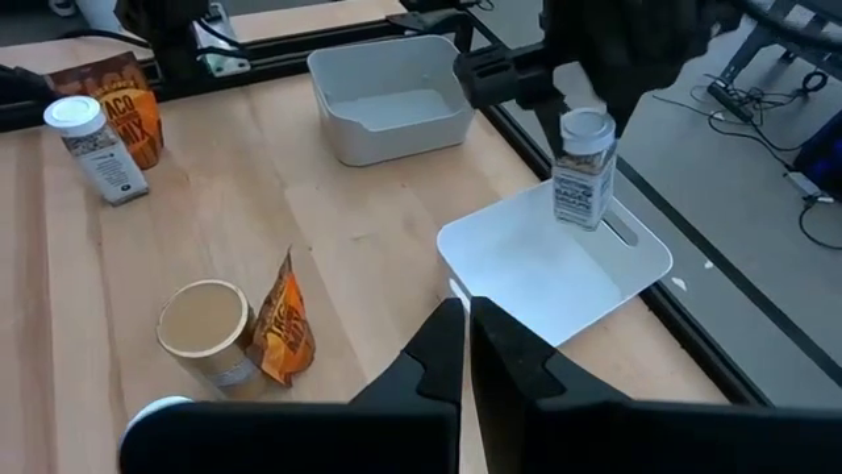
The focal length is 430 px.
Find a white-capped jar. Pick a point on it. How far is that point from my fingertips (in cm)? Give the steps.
Where the fingertips would meet: at (464, 312), depth ≈ 10.9 cm
White-capped jar: at (74, 116), depth ≈ 38.4 cm
Ahead = object depth - fingertip depth = 38.4 - 10.9 = 27.5 cm
Right of the fingertips ≈ -32.8 cm
Down from the fingertips ≈ -13.1 cm
Straight-line distance = sqrt(ahead^2 + right^2 + down^2) = sqrt(27.5^2 + (-32.8)^2 + (-13.1)^2) = 44.8 cm
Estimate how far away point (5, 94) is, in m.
0.499
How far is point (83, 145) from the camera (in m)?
0.395
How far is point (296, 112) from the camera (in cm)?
57.9
